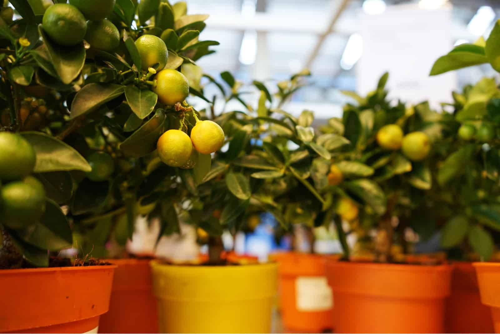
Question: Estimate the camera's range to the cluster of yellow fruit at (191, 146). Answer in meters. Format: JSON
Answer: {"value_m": 0.472}

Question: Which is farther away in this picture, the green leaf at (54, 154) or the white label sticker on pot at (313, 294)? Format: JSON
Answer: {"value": "white label sticker on pot"}

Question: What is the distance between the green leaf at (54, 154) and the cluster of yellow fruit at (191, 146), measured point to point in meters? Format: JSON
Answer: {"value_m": 0.108}

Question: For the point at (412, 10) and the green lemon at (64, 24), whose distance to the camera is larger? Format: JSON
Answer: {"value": "point at (412, 10)"}

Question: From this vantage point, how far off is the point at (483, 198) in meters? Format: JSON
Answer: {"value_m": 0.765}

